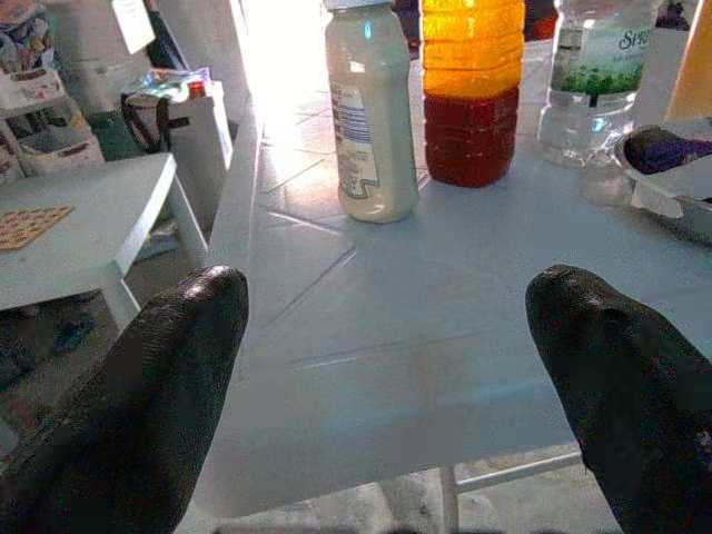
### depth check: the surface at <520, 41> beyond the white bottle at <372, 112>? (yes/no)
yes

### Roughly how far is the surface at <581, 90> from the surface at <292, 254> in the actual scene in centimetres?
23.0 centimeters

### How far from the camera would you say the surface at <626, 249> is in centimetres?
23.6 centimeters

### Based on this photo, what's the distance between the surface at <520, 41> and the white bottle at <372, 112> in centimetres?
11.8 centimeters

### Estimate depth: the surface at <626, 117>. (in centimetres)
30.9 centimeters

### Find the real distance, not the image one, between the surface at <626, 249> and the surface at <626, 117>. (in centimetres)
12.6 centimeters

